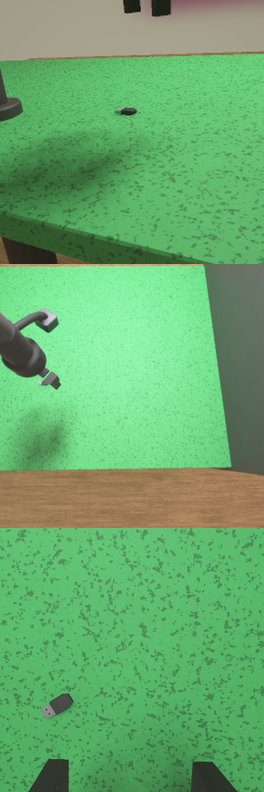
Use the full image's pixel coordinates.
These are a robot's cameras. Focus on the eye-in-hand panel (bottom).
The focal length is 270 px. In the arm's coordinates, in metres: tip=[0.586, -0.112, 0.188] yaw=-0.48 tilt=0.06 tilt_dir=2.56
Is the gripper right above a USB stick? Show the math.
USB stick: pixel (57, 705)
Going straight down, the gripper lands at: (130, 698)
Offset right in the picture ≈ -0.072 m
Offset up in the picture ≈ -0.008 m
Picture right, in the arm's axes = (cos(yaw), sin(yaw)) = (cos(-0.48), sin(-0.48)) = (0.887, -0.462)
Picture up, in the arm's axes = (-sin(yaw), cos(yaw)) = (0.462, 0.887)
Move = offset right × picture right + offset up × picture up = -0.072 × (0.887, -0.462) + (-0.008) × (0.462, 0.887) = (-0.068, 0.026) m
New position = tip + move = (0.586, -0.112) + (-0.068, 0.026) = (0.518, -0.086) m
Distance to move = √((-0.068)² + 0.026²) = 0.073 m
Lined up (within 0.02 m)? 0.073 ≥ 0.02, so no
